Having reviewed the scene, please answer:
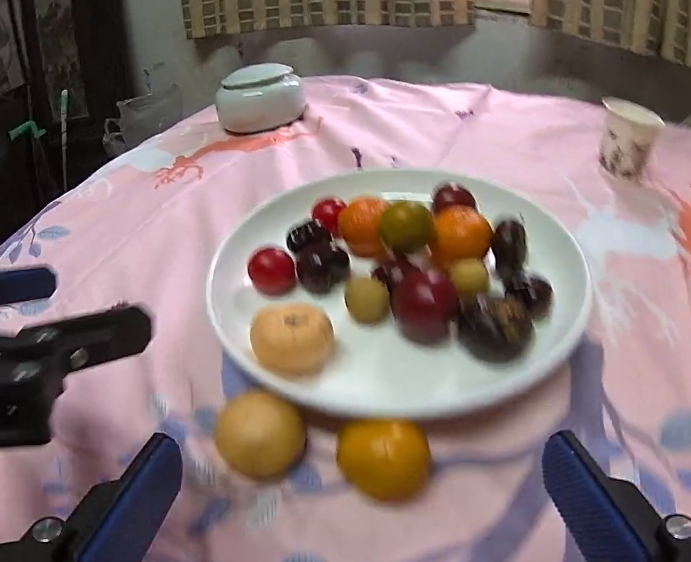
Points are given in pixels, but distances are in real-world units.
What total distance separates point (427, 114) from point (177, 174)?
35.2 centimetres

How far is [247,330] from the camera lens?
0.884ft

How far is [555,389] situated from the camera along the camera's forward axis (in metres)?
0.22

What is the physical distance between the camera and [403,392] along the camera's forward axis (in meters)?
0.23

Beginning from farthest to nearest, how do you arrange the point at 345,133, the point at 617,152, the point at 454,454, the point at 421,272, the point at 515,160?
the point at 345,133, the point at 515,160, the point at 617,152, the point at 421,272, the point at 454,454

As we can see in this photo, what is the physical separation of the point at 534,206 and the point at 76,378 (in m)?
0.37

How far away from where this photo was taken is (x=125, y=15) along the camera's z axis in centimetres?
136.2

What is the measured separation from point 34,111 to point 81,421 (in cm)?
200.7

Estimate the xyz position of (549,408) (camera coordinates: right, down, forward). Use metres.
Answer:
(0.112, 0.069, 0.215)

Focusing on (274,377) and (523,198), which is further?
(523,198)

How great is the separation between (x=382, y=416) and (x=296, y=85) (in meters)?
0.56

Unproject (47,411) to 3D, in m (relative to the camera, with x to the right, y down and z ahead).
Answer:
(-0.080, 0.033, 0.092)

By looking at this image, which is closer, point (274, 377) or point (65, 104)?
point (274, 377)

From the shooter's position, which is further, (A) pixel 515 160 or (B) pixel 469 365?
(A) pixel 515 160

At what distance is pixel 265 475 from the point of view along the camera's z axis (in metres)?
0.19

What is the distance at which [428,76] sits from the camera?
3.744 ft

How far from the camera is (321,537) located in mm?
175

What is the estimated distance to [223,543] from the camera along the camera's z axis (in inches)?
6.79

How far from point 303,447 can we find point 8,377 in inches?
5.85

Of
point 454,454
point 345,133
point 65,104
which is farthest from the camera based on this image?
point 65,104

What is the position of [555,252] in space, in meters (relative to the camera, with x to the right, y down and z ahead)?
(0.150, -0.023, 0.288)

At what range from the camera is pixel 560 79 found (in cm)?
98.1

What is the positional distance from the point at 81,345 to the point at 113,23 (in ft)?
5.84
